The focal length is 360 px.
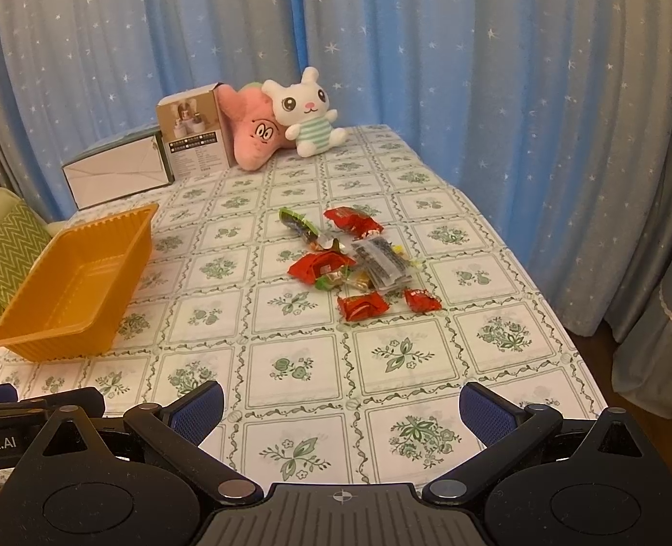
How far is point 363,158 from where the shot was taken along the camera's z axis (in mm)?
691

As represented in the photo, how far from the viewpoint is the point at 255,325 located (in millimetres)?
366

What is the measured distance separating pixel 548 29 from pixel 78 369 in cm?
117.7

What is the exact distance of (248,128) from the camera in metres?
0.701

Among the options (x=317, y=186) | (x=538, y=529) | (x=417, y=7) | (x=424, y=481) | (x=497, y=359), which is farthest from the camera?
(x=417, y=7)

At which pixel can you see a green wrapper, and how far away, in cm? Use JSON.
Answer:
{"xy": [299, 222], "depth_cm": 46.6}

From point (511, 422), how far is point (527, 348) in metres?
0.254

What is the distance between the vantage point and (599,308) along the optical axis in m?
1.052

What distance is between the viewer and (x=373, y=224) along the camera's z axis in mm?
473

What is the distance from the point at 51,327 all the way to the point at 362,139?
72.3 centimetres

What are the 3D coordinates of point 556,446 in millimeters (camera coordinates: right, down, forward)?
(55, 42, 70)

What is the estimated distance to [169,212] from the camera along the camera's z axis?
0.610m

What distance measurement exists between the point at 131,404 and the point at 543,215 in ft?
3.944

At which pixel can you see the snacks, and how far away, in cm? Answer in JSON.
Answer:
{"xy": [353, 264], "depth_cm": 41.1}

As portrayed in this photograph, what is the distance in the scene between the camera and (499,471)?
2.25 inches

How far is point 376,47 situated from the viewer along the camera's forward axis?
2.531 ft

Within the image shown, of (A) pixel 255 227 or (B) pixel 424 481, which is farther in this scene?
(A) pixel 255 227

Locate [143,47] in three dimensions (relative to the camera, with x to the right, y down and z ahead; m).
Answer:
(-0.576, -0.692, 0.817)

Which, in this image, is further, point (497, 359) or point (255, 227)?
point (255, 227)
